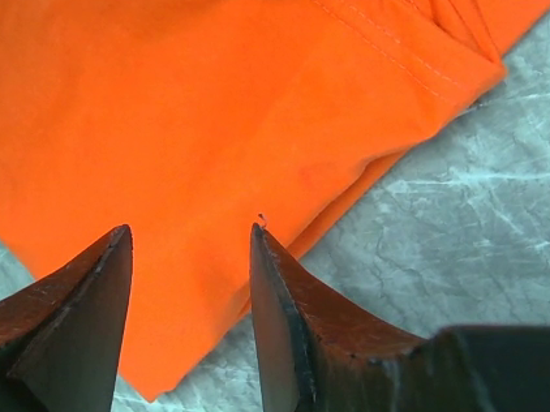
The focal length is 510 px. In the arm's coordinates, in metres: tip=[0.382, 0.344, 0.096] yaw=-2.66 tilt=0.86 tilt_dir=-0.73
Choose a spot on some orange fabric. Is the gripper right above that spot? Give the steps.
Orange fabric: pixel (180, 51)
Where the gripper would land: (246, 213)
Offset right in the image ≈ -0.028 m
Offset up in the image ≈ 0.063 m
Image right, in the arm's axes = (cos(yaw), sin(yaw)) = (cos(-2.66), sin(-2.66)) = (-0.886, -0.463)
Image up, in the arm's axes = (-sin(yaw), cos(yaw)) = (0.463, -0.886)
Move = offset right · image right + offset up · image up = -0.028 · (-0.886, -0.463) + 0.063 · (0.463, -0.886) = (0.054, -0.043) m
Goal = tip + move = (0.382, 0.344) + (0.054, -0.043) = (0.436, 0.301) m
Length of the move = √(0.054² + (-0.043)²) = 0.069 m
Lined up (within 0.02 m)? 0.069 ≥ 0.02, so no
